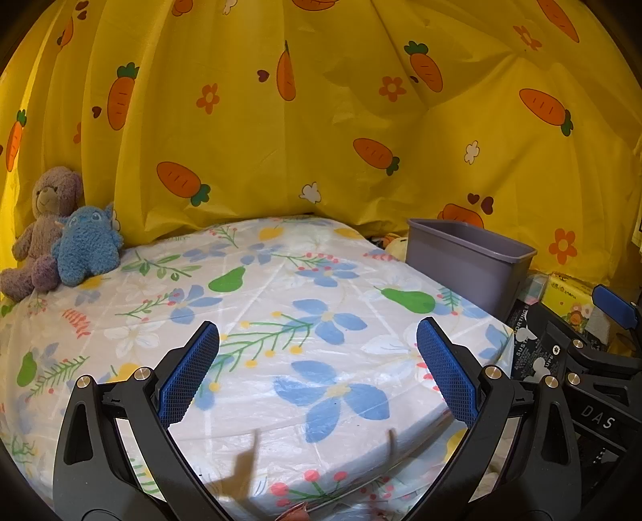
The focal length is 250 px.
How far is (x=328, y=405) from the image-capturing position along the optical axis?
7.35 inches

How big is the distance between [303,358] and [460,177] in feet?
2.085

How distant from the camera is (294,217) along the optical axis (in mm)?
646

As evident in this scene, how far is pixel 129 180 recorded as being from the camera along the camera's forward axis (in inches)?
15.85

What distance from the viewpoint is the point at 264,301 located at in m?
0.335

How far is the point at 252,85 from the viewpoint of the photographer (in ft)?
1.438

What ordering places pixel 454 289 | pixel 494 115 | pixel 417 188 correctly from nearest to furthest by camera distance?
1. pixel 454 289
2. pixel 494 115
3. pixel 417 188

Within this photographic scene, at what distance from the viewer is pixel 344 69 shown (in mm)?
546

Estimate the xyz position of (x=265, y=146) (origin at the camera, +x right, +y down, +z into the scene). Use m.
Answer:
(-0.120, -0.252, 0.517)

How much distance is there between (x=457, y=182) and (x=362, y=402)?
2.111 ft

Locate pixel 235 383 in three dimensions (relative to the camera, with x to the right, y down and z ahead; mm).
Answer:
(-80, 124, 205)

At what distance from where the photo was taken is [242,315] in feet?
0.998

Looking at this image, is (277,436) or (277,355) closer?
(277,436)

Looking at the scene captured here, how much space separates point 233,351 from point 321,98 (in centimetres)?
64.8

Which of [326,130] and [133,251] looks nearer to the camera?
[133,251]

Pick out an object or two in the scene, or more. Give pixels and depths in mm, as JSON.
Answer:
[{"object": "floral plastic-covered counter", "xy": [281, 321], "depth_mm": 298}, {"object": "grey rectangular plastic bin", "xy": [470, 261], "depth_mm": 319}]

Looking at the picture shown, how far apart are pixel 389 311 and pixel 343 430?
18.4cm

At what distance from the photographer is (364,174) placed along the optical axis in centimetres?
70.3
